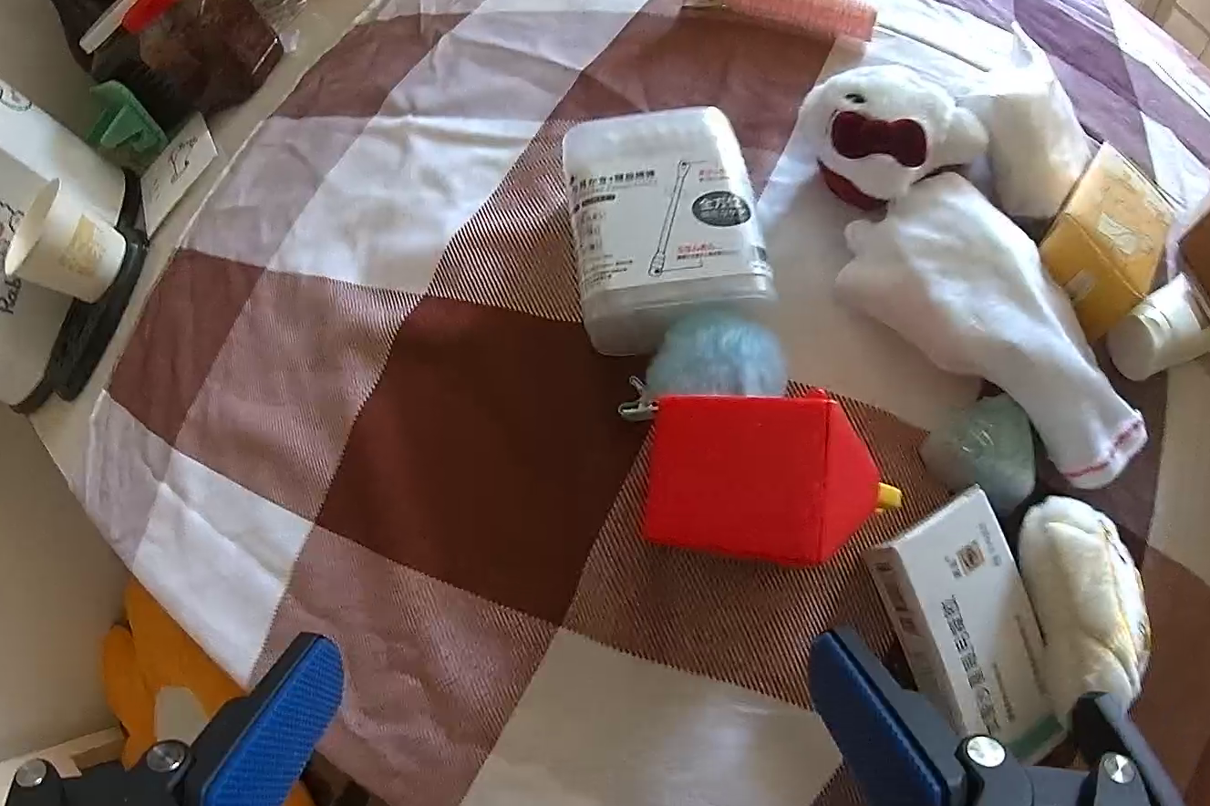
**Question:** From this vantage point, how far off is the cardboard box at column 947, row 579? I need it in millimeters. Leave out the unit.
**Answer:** 133

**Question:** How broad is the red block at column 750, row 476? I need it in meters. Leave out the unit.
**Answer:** 0.039

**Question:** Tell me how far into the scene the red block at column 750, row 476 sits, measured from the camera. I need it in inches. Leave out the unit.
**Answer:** 5.1

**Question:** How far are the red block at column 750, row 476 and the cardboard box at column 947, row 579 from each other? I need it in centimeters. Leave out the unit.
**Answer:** 7.1

